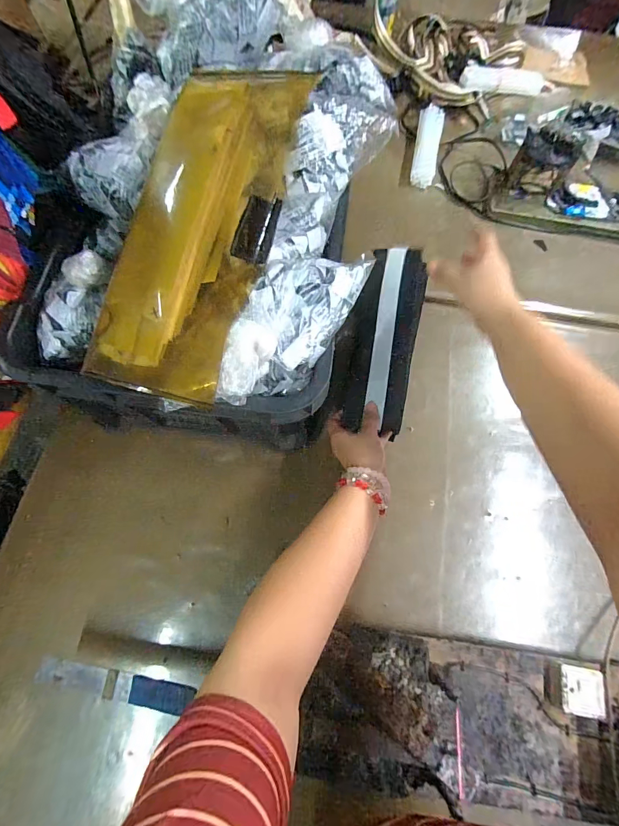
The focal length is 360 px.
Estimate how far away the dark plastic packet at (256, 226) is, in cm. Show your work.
Edges: (276, 197), (253, 265)
Actual span ≈ 6.8 cm
Apparent span = √((276 − 253)² + (265 − 197)²) = 72 px
Depth = focal length × actual span ÷ apparent span = 360 × 6.8 ÷ 72 = 34.0 cm
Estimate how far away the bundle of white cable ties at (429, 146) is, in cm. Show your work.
Edges: (433, 104), (419, 189)
Actual span ≈ 17.1 cm
Apparent span = √((433 − 419)² + (189 − 104)²) = 86 px
Depth = focal length × actual span ÷ apparent span = 360 × 17.1 ÷ 86 = 71.6 cm
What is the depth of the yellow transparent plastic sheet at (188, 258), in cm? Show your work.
Edges: (261, 71), (146, 390)
Actual span ≈ 35.1 cm
Apparent span = √((261 − 146)² + (390 − 71)²) = 339 px
Depth = focal length × actual span ÷ apparent span = 360 × 35.1 ÷ 339 = 37.3 cm
